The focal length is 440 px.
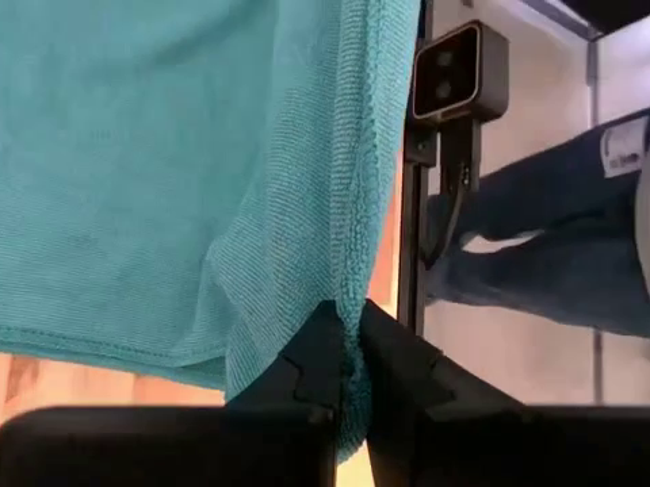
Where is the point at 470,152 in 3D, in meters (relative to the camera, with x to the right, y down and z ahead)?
(0.078, -0.049, 0.240)

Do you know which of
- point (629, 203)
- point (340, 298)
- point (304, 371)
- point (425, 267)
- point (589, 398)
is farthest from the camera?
point (589, 398)

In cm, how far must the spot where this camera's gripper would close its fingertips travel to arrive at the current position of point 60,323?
11.6

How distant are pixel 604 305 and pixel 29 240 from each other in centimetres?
84.3

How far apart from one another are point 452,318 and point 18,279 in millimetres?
1281

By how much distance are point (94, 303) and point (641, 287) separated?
2.551ft

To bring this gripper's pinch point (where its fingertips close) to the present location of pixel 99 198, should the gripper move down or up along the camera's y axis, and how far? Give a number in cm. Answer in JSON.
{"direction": "up", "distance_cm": 3.9}

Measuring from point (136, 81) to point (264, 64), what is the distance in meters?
0.058

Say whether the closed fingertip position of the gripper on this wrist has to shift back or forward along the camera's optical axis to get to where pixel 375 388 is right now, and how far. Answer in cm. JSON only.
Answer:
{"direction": "back", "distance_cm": 2.8}

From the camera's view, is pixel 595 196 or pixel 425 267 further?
pixel 595 196

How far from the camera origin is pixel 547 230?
34.31 inches

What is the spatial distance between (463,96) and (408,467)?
0.210 meters

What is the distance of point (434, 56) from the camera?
25.5 cm

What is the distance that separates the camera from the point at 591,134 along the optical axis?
0.802 m

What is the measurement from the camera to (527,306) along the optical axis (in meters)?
0.941

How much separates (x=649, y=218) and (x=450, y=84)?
588 mm

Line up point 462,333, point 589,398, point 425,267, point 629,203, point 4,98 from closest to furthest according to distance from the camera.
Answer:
1. point 4,98
2. point 425,267
3. point 629,203
4. point 462,333
5. point 589,398

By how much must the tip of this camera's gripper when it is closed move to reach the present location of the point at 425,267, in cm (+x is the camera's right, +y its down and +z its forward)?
(5.4, -0.6, 15.6)

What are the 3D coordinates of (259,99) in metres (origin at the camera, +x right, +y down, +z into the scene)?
(-0.030, -0.066, 0.202)

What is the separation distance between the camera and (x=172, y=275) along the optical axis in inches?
7.12

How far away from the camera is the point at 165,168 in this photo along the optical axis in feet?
0.616

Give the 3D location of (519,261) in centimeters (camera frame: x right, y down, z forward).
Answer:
(39.9, 3.8, 91.3)

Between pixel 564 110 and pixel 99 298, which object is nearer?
pixel 99 298

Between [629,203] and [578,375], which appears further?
[578,375]

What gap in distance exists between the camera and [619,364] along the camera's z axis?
1.742 meters

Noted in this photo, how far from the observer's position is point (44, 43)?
0.167 m

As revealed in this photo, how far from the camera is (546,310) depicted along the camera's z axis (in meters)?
0.888
